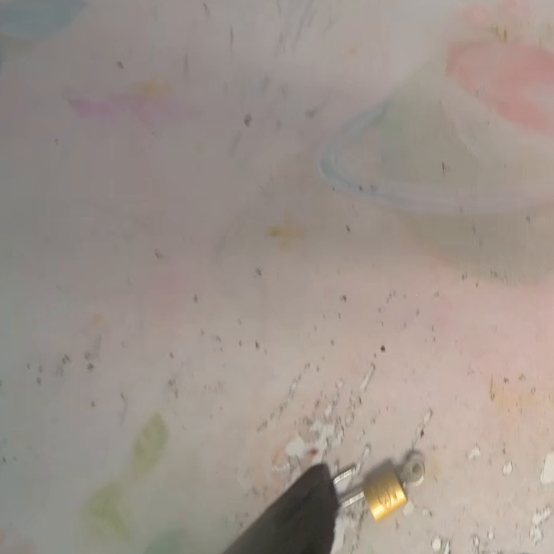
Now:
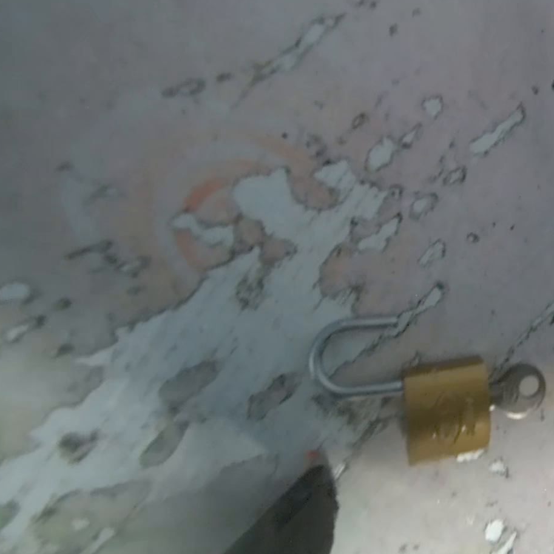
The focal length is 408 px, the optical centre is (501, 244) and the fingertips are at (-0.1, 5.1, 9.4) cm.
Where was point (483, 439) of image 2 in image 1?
[405, 498]
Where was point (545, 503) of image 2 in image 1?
[457, 521]
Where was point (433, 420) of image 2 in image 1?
[377, 497]
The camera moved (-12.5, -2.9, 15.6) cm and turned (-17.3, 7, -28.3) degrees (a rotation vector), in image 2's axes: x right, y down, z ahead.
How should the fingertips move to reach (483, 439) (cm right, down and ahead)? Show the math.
Match in image 1: (405, 498)
Lens distortion: small, but non-square pixels can throw off triangulation
Depth ≈ 9.9 cm
Right of the camera ≈ -0.4 cm
Down from the camera ≈ 4.4 cm
Offset = (right, down, depth) - fingertips = (-0.4, 4.4, 9.9) - (-0.1, 5.1, 9.4) = (-0.3, -0.7, 0.5) cm
If I closed now, would that point be between the fingertips? maybe
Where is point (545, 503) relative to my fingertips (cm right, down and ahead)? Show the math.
Match in image 1: (457, 521)
Lens distortion: small
With the camera's turn undone = (457, 521) rotated by (17.3, -7, 28.3) degrees = (329, 320)
Parallax in x = 329 - 545 = -216 px
Pixels from centre = 329 - 501 = -172 px
Depth = (focal length × move right - pixels from centre × move ahead) / parallax = (408 × (-12.5) - (-172) × 15.6) / (-216) = (-5100 - (-2683.2)) / (-216) = -2416.8 / (-216) = 11.2 cm
Right of the camera ≈ 1.2 cm
Down from the camera ≈ 6.6 cm
Offset = (right, down, depth) - fingertips = (1.2, 6.6, 11.2) - (-0.1, 5.1, 9.4) = (1.3, 1.5, 1.8) cm
If I closed now, would that point be between the fingertips? no
